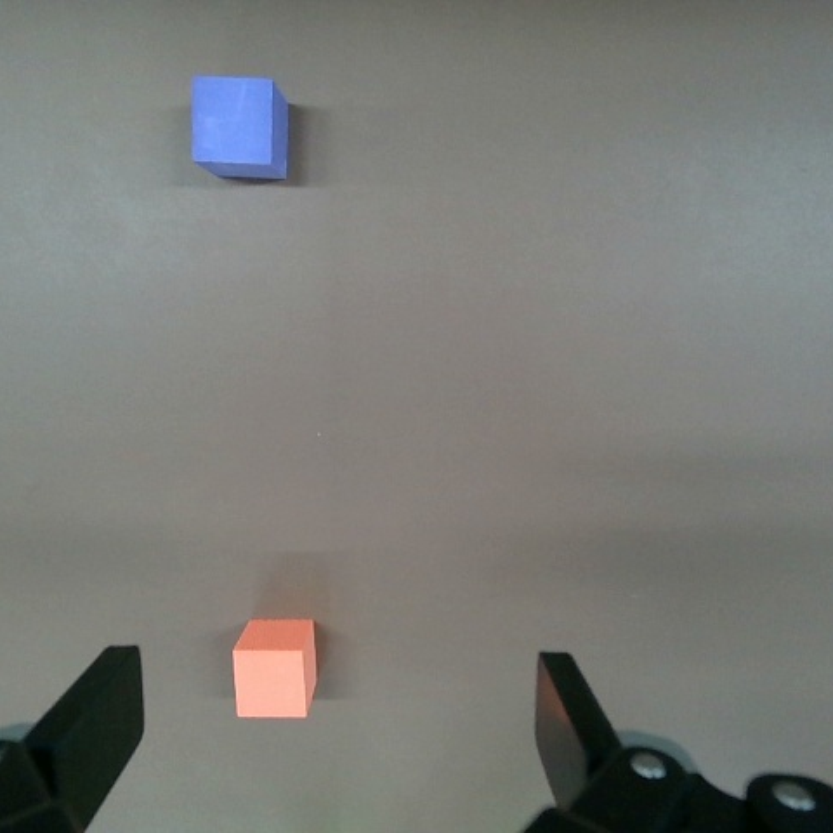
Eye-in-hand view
How much do I need to move up or down, in my own frame, to center the gripper on the blue block at x=240, y=113? Answer in a sentence.

According to the wrist camera, the blue block at x=240, y=113 sits relative to the claw's center line at 9.7 inches up.

How far should I advance the hand so its fingertips are level with the blue block at x=240, y=113? Answer in a sentence.

For the fingertips to be even with the blue block at x=240, y=113, the arm must advance 14.2 inches.

Does the blue block at x=240, y=113 lie on the left-hand or right-hand side of the gripper? Answer in a sentence.

To bring the tool in line with the blue block at x=240, y=113, nudge it left.

